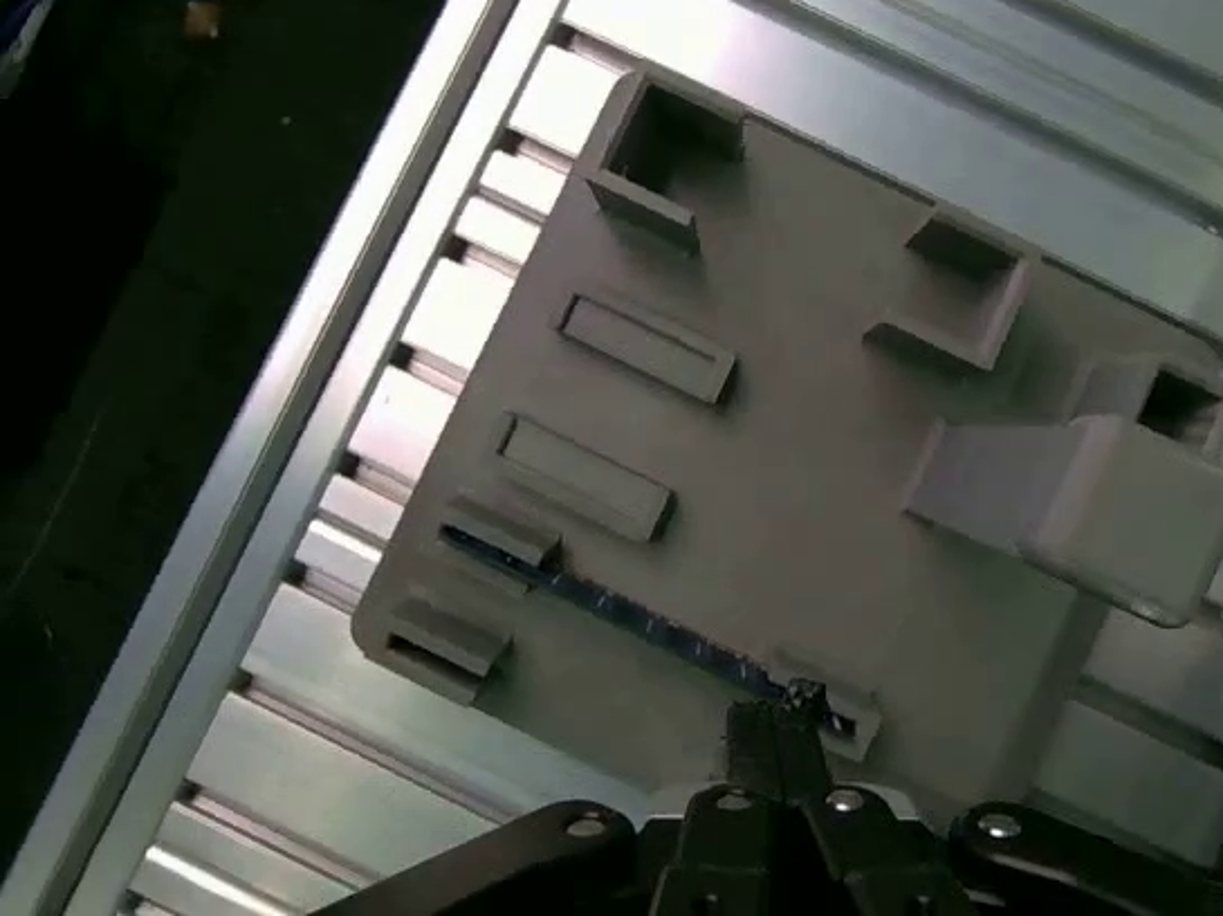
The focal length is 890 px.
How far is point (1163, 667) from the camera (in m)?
0.288
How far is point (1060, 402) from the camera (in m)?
0.284
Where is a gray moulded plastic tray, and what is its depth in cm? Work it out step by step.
Location: (791, 423)
Endpoints: (486, 350), (1089, 638)
Size in the image = √((1089 - 486)² + (638 - 350)²) = 668 px
True size ≈ 21.4 cm
Depth = focal length · true size / size in the image = 890 · 21.4 / 668 = 28.5 cm
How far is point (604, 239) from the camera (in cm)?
28.6
